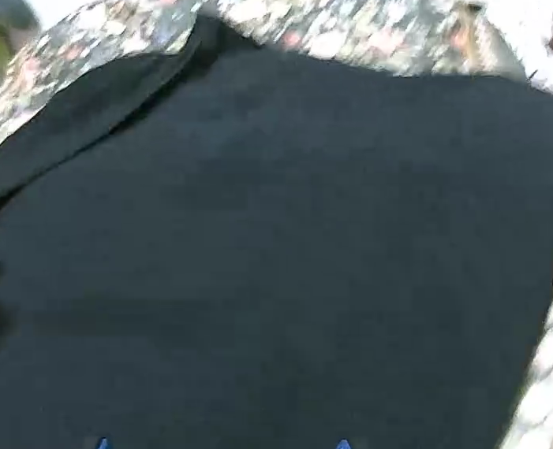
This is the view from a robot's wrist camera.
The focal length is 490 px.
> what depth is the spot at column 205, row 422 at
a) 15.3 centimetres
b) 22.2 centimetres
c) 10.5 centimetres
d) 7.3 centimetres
a) 15.3 centimetres
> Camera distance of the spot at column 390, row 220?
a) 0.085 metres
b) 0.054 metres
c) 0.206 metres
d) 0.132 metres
c) 0.206 metres
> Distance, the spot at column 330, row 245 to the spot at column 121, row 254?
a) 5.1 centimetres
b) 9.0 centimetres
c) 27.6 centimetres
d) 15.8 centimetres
b) 9.0 centimetres
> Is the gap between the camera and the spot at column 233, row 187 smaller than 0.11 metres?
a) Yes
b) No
b) No
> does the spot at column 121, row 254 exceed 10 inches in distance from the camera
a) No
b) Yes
a) No
